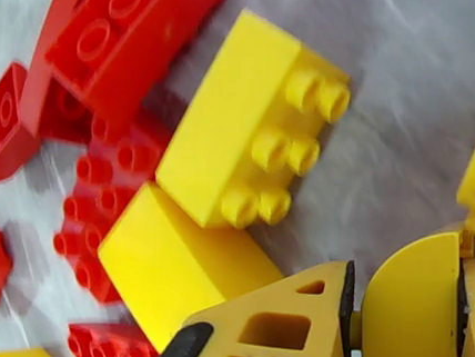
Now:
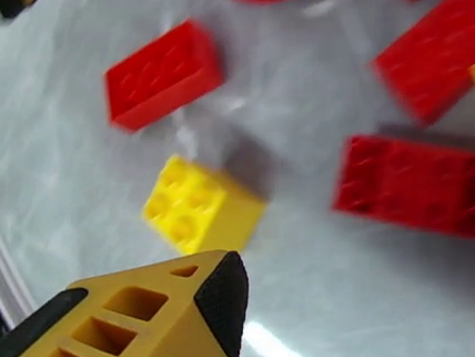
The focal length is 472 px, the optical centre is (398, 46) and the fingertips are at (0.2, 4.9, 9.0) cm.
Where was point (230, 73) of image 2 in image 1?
[15, 255]
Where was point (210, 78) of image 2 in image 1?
out of view
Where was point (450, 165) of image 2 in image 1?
out of view
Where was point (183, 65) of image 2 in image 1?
out of view
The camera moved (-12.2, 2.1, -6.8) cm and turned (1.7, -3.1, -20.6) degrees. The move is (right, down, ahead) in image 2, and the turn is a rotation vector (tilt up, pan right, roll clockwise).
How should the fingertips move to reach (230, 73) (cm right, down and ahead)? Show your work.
Same point in image 1: (15, 255)
Lens distortion: too large to triangulate
Depth by eye ≈ 22.4 cm
Right of the camera ≈ -8.4 cm
Down from the camera ≈ 1.4 cm
Offset = (right, down, depth) − fingertips = (-8.4, 1.4, 22.4) − (0.2, 4.9, 9.0) = (-8.6, -3.5, 13.4) cm
Between the fingers? no
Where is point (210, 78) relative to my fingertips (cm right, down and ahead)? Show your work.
Same point in image 1: out of view, so can't triangulate
Depth by eye ≈ 20.8 cm
Right of the camera ≈ -8.9 cm
Down from the camera ≈ 1.5 cm
Offset = (right, down, depth) − fingertips = (-8.9, 1.5, 20.8) − (0.2, 4.9, 9.0) = (-9.1, -3.4, 11.8) cm
Between the fingers? no
